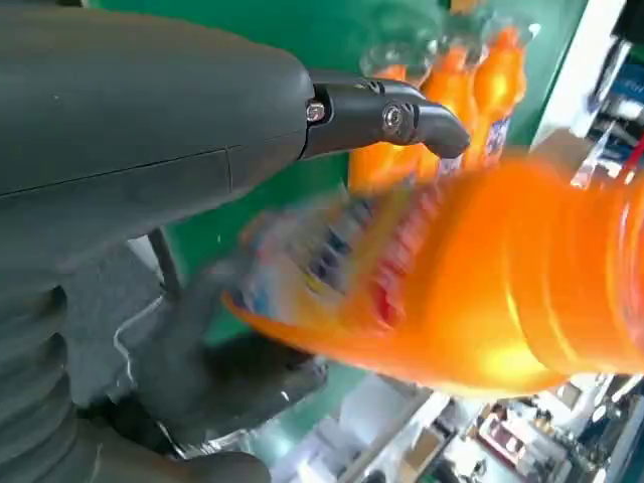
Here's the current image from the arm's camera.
(1) Which is closer to the camera if you compare the point at (387, 385) and the point at (316, 177)?
A. the point at (316, 177) B. the point at (387, 385)
Solution: A
(2) Determine whether the point at (400, 168) is positioned at a distance of less than 8 inches from the camera.
A. No B. Yes
Solution: A
(3) Give me the range from the camera to the point at (311, 193).
A. 18.4 inches B. 32.5 inches C. 57.4 inches
Solution: A
